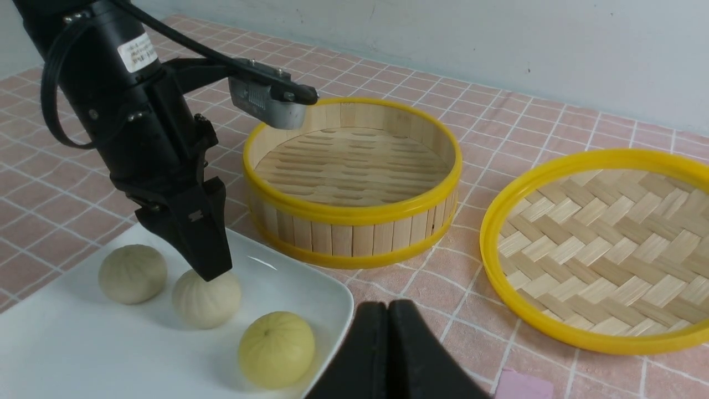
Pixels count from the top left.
### What is the distance between the camera and the spot at (596, 110)? (in millimeters)
~735 millimeters.

### Distance of the spot at (575, 93) from the lens? (in millimeters)
~742 millimeters.

### How far away does the spot at (675, 37) sit from the point where this was shot? (in millimeters)
~642 millimeters.

### Of the spot at (226, 211) and the spot at (284, 215), which has the smaller depth?
The spot at (284, 215).

### Which sits in front relative to the camera, the spot at (407, 42) or the spot at (170, 302)?
The spot at (170, 302).

